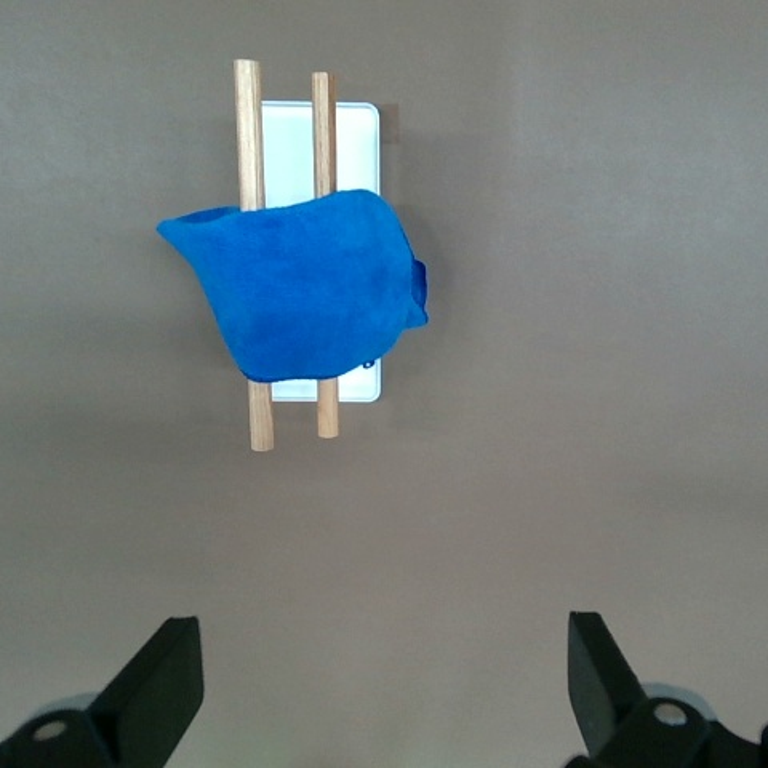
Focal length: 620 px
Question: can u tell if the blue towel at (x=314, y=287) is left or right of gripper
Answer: The side of the gripper that the blue towel at (x=314, y=287) is on is the left.

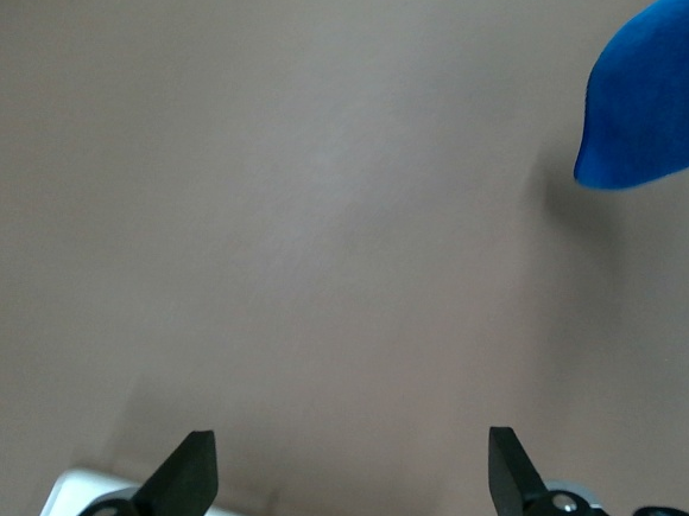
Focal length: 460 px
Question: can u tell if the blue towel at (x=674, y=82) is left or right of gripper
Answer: The side of the gripper that the blue towel at (x=674, y=82) is on is the right.

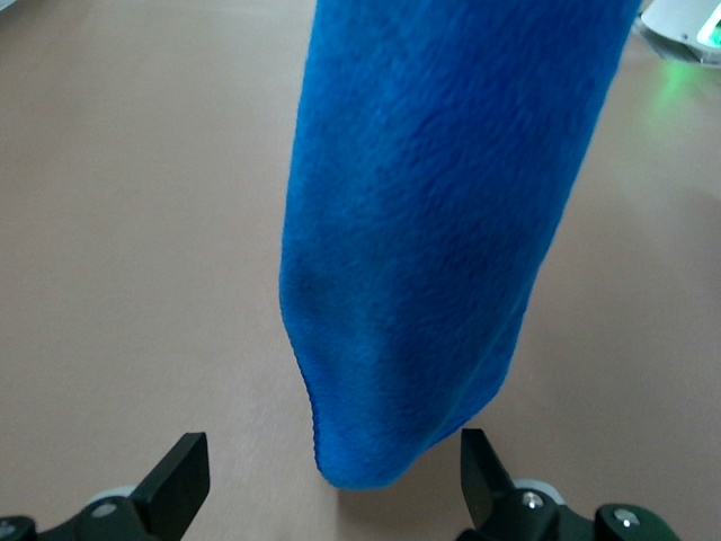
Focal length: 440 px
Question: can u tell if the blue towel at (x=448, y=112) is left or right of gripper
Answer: The side of the gripper that the blue towel at (x=448, y=112) is on is the right.

